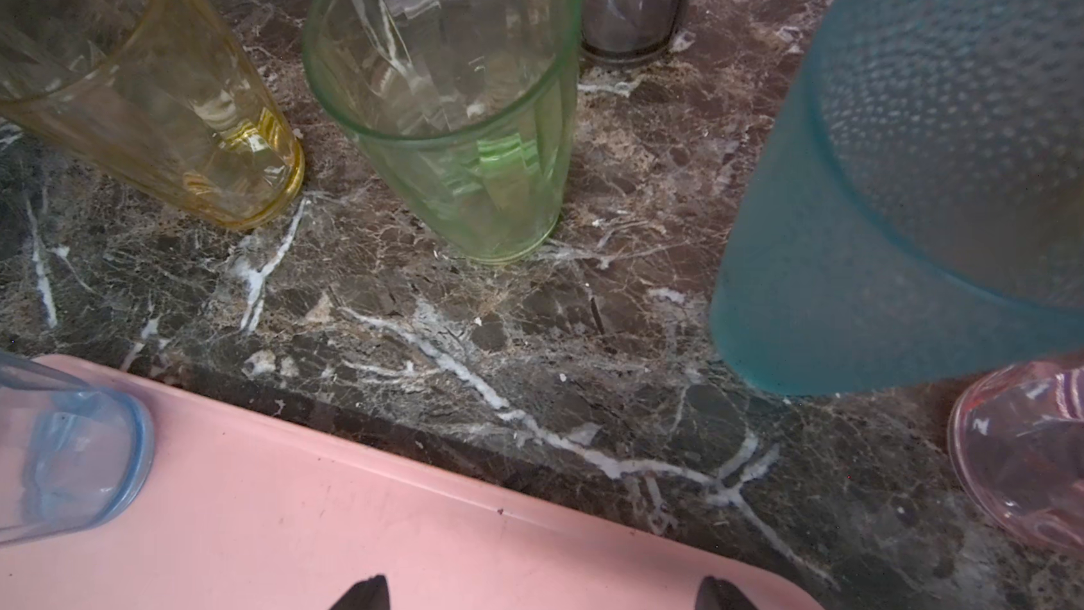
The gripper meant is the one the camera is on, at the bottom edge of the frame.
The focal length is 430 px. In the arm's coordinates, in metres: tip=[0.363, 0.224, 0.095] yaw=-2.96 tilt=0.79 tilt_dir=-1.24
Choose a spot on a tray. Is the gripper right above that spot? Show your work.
Tray: at (262, 560)
Spot straight below the gripper: (562, 561)
Offset right in the picture ≈ -0.126 m
Offset up in the picture ≈ -0.001 m
Picture right, in the arm's axes = (cos(yaw), sin(yaw)) = (cos(-2.96), sin(-2.96)) = (-0.984, -0.181)
Picture up, in the arm's axes = (-sin(yaw), cos(yaw)) = (0.181, -0.984)
Move = offset right × picture right + offset up × picture up = -0.126 × (-0.984, -0.181) + (-0.001) × (0.181, -0.984) = (0.124, 0.024) m
Target = tip + move = (0.363, 0.224) + (0.124, 0.024) = (0.487, 0.248) m
Length of the move = √(0.124² + 0.024²) = 0.126 m
Lined up (within 0.02 m)? 0.126 ≥ 0.02, so no
